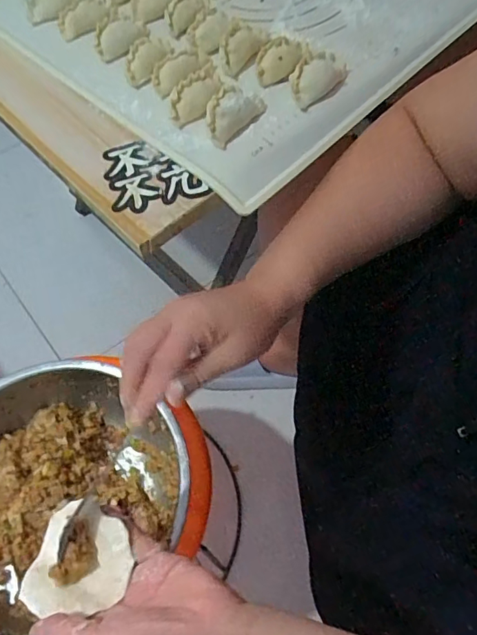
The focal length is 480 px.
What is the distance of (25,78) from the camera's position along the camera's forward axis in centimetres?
42.2

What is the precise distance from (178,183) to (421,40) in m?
0.27

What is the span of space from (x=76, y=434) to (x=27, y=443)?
0.151ft

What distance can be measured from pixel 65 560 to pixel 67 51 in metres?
0.42

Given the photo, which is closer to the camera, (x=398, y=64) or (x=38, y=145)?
(x=38, y=145)

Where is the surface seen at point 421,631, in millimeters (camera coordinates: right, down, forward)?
(174, 299, 461)

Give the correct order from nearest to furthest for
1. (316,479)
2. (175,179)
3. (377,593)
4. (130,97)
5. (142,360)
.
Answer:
(142,360), (175,179), (130,97), (377,593), (316,479)

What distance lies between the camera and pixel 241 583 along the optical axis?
0.70m

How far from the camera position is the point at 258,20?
1.488 feet

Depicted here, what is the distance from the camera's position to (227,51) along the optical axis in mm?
412

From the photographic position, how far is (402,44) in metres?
0.44

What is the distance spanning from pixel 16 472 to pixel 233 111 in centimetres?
36.8

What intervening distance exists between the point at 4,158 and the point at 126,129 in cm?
82.8

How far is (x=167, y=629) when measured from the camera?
25.4 cm

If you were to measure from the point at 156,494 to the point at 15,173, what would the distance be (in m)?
0.86

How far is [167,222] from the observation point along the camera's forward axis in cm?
34.9

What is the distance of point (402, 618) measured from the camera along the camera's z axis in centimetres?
47.9

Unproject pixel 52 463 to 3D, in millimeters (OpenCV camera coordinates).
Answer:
(-173, 136, 451)

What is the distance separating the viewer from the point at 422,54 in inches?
17.23

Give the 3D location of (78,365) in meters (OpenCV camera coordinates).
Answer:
(-0.150, 0.045, 0.456)

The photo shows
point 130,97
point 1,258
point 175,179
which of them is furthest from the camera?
point 1,258

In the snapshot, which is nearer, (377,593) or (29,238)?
(377,593)

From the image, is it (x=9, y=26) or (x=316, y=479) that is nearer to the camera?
(x=9, y=26)
